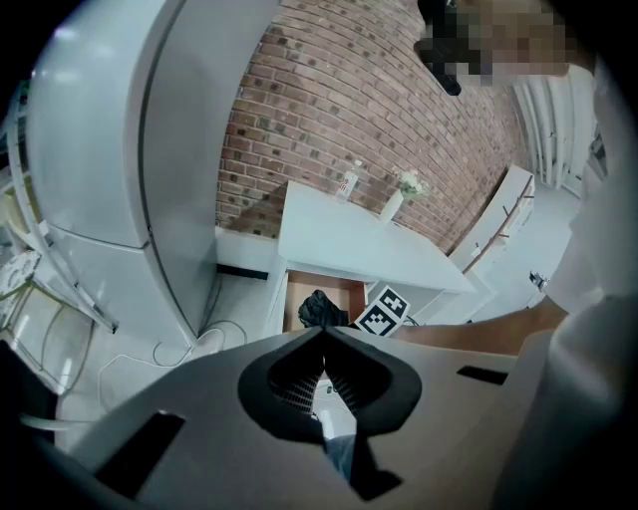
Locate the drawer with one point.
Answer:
(300, 300)

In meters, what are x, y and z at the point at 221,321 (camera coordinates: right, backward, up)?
(-0.559, -0.725, -0.372)

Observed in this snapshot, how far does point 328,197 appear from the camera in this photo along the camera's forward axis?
2.405 ft

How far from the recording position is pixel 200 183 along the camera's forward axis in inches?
16.75

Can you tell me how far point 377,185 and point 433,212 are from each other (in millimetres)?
595

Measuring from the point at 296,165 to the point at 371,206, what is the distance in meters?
0.508

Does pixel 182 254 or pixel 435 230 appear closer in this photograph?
pixel 182 254

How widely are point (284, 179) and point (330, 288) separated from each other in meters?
0.574

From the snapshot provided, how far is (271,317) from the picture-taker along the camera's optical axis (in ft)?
1.608

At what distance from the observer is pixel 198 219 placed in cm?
49.1

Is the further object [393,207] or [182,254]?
[393,207]

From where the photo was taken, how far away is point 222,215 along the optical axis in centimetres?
75.4

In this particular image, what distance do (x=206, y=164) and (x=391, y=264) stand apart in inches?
28.80

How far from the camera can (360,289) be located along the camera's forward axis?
528 millimetres

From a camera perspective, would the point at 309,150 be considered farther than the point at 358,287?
Yes

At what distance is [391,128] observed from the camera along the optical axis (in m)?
0.600

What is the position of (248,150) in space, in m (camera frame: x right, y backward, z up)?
(-0.334, -0.578, 0.488)

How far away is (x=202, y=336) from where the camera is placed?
2.033ft
